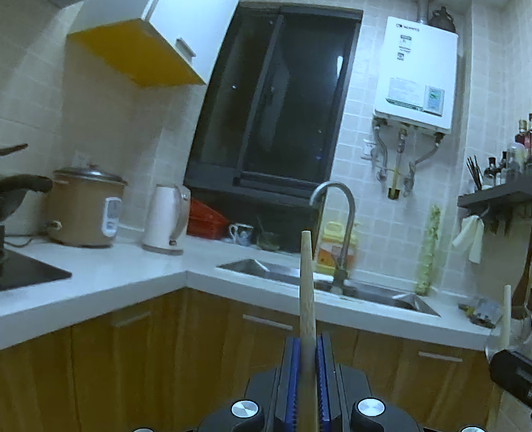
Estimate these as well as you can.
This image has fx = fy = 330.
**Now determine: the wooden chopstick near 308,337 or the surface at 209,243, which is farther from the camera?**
The surface at 209,243 is further.

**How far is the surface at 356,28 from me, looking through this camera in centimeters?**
About 147.1 centimetres.

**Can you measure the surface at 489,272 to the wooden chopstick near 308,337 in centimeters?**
Best guess: 123.5 centimetres.

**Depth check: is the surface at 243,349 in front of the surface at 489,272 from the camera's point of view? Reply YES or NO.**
YES.

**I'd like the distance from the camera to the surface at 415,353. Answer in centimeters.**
Maybe 77.1 centimetres.

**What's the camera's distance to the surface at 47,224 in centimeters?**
It's roughly 87.5 centimetres from the lens.

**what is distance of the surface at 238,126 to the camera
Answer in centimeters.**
It's roughly 161.4 centimetres from the lens.

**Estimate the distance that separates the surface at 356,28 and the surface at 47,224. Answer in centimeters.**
Best guess: 161.0 centimetres.

